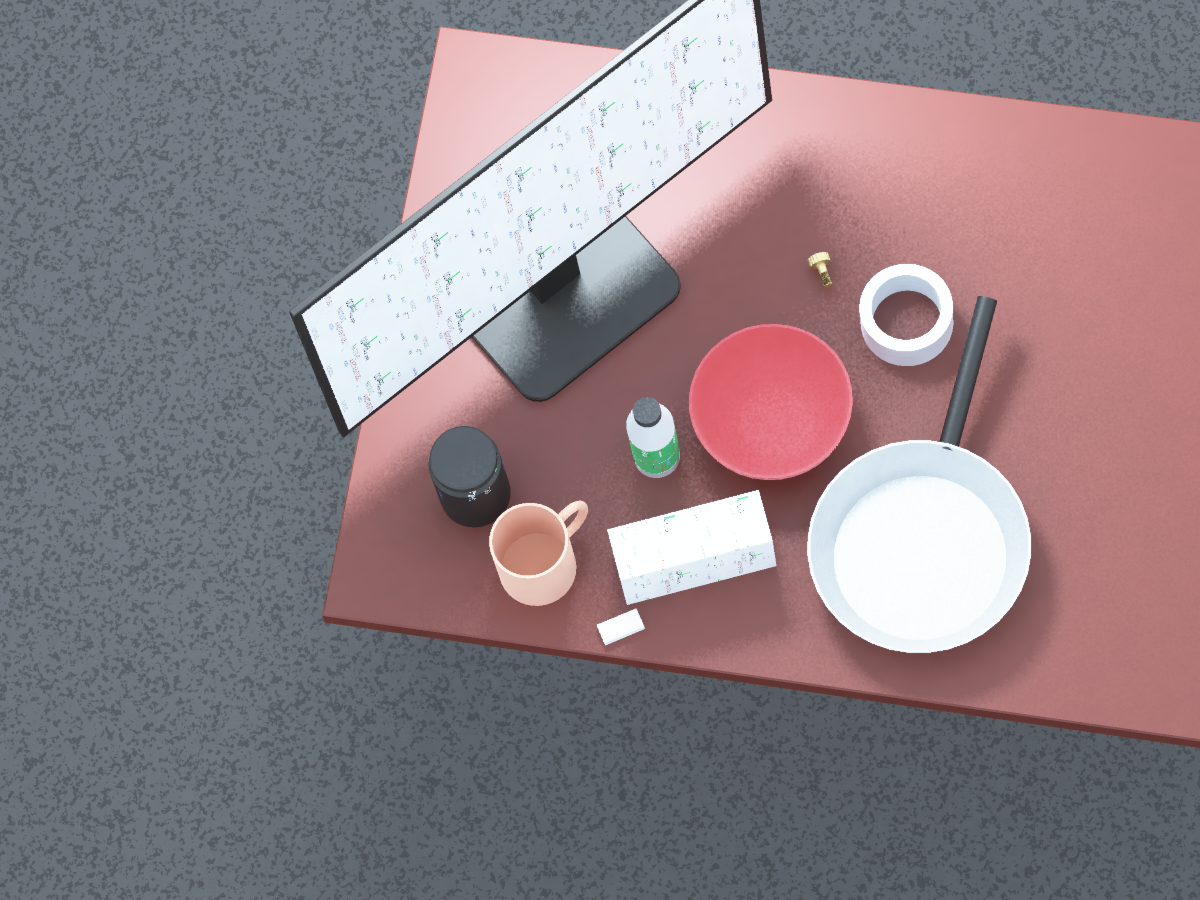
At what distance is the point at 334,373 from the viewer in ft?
16.195

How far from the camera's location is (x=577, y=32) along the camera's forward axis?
19.975 feet

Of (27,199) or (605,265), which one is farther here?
(27,199)

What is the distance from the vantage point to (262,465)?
593.1 centimetres

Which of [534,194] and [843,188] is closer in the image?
[534,194]

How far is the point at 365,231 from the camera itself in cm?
602.3

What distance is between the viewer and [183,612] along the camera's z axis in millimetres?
5876

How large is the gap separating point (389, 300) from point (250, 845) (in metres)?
1.113

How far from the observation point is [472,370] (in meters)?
5.211

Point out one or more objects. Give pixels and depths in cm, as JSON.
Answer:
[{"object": "pan", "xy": [923, 533], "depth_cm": 510.1}]

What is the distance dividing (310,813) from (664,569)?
3.020ft

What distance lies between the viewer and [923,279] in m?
5.151

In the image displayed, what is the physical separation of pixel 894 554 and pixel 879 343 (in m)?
0.232

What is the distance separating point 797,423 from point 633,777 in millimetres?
761

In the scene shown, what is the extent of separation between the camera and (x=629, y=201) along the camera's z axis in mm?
5127

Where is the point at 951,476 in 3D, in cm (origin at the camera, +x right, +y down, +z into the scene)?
(38.2, 2.9, 511.3)

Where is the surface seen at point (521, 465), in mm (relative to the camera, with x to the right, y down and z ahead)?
(-86, 17, 5170)

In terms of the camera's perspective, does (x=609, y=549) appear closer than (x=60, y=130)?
Yes
